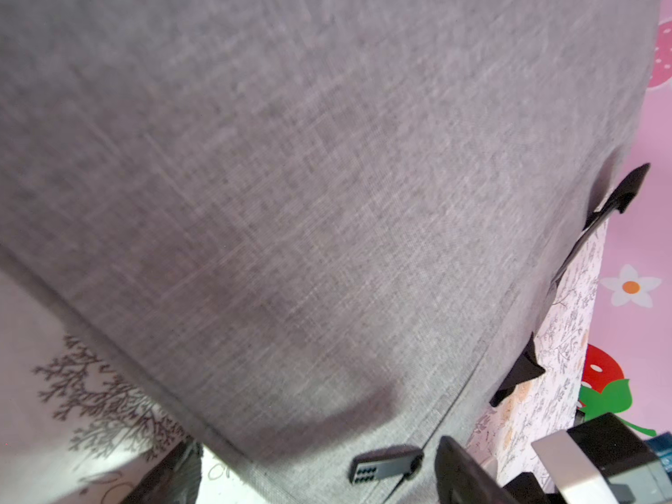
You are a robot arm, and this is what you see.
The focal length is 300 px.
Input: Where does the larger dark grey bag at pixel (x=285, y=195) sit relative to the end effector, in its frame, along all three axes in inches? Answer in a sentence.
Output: In gripper coordinates, the offset from the fingertips to the larger dark grey bag is 0.3 inches left, 3.0 inches up and 0.2 inches back.
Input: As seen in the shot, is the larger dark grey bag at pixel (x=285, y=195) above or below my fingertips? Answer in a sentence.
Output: In the shot, the larger dark grey bag at pixel (x=285, y=195) is above the fingertips.
